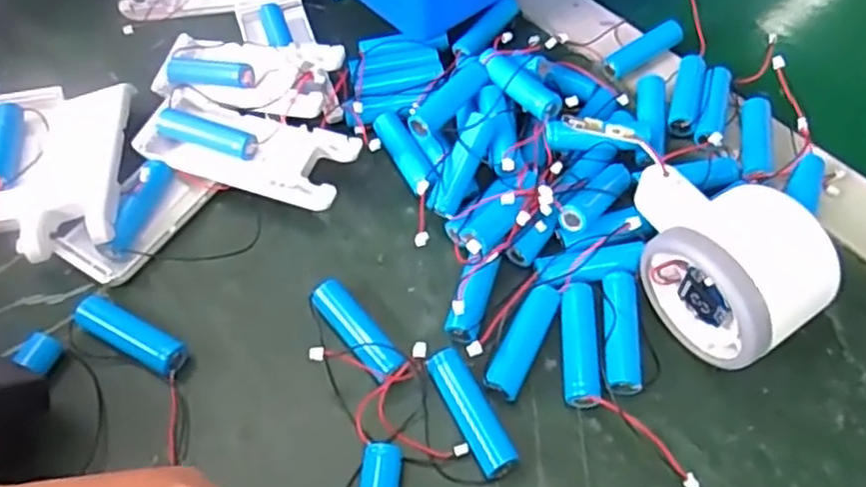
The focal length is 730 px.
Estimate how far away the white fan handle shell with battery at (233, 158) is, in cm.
35.7
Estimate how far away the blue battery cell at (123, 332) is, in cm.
30.9
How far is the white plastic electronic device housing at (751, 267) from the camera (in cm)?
30.5
